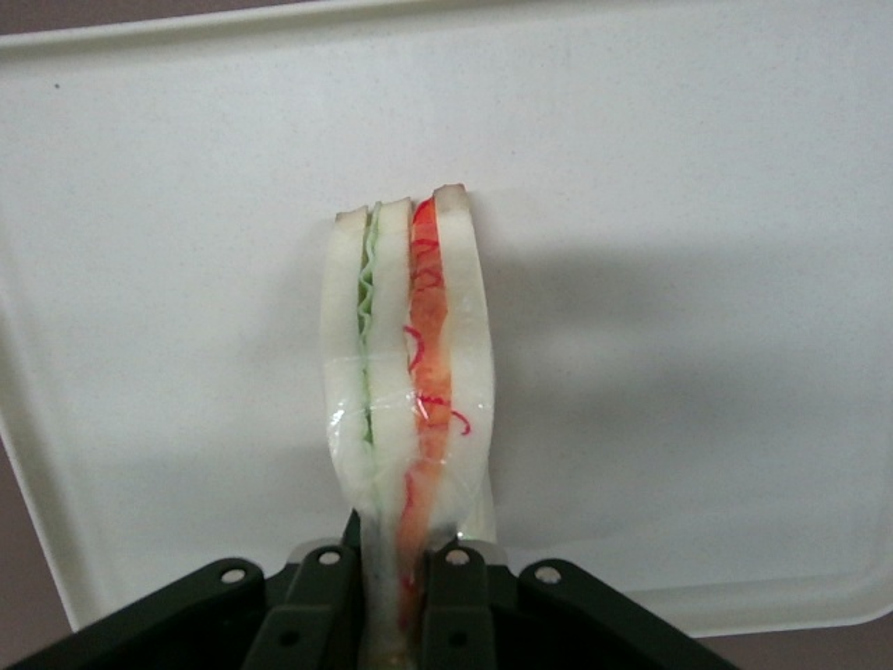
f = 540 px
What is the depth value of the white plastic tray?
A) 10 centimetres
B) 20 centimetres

B)

